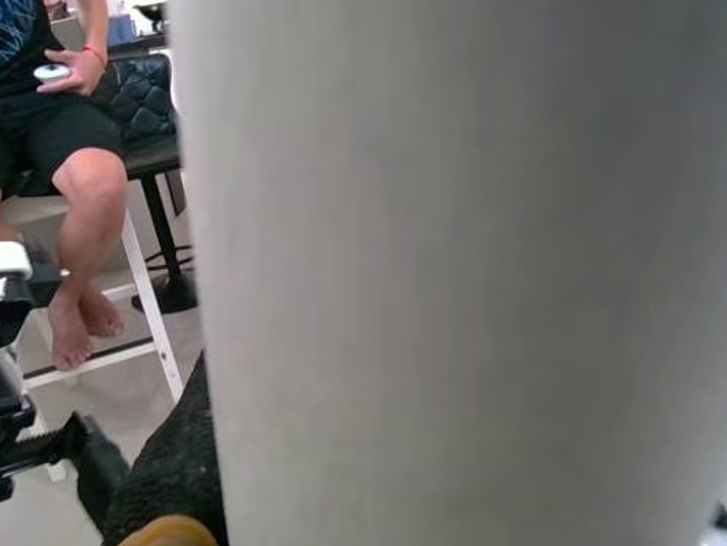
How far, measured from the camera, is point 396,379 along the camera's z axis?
0.180ft

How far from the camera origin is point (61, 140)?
1.067m

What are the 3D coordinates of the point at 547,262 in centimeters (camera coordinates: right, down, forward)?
(1.6, -0.1, 5.2)

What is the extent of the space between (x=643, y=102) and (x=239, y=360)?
0.044 metres

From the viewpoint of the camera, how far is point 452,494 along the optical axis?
0.192 feet

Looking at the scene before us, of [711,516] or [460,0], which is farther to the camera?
[711,516]

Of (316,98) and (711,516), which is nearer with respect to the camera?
(316,98)

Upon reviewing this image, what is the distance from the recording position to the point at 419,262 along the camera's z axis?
52mm

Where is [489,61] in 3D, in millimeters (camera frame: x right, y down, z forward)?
(10, -18, 49)

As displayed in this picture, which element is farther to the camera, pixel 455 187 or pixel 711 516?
pixel 711 516

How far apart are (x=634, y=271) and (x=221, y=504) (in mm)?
51

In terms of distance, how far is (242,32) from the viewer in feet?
0.168

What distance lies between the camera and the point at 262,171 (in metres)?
0.053

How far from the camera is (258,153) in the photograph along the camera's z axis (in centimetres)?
5.3

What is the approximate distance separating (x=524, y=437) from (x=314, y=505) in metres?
0.023

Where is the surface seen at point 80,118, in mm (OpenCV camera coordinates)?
(-548, -299, 1099)

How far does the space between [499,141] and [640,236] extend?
0.59 inches

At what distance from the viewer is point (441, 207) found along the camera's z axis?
0.051 meters

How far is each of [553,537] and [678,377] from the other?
20mm

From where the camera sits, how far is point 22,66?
1.070m
